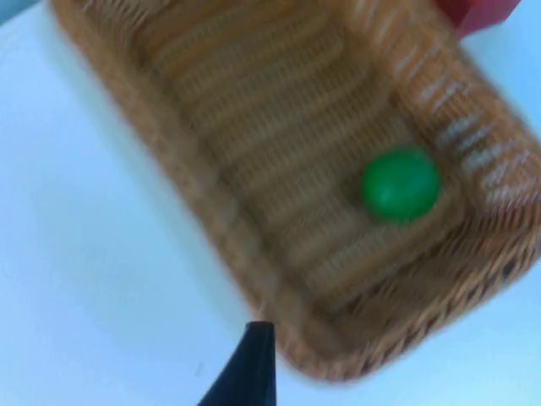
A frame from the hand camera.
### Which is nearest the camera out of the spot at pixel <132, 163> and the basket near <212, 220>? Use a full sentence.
Of the spot at pixel <132, 163> and the basket near <212, 220>, the lower depth value goes to the basket near <212, 220>.

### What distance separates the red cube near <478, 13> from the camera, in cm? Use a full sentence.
Along the camera's viewing axis, the red cube near <478, 13> is 34.3 cm out.

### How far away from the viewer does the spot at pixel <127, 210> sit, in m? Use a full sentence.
The distance from the camera to the spot at pixel <127, 210> is 0.342 m.

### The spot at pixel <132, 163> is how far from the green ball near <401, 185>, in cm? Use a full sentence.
As the crow flies, the green ball near <401, 185> to the spot at pixel <132, 163> is 17.8 cm.

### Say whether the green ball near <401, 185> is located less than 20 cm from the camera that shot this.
No

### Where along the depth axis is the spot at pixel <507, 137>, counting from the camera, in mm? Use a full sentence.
Along the camera's viewing axis, the spot at pixel <507, 137> is 301 mm out.

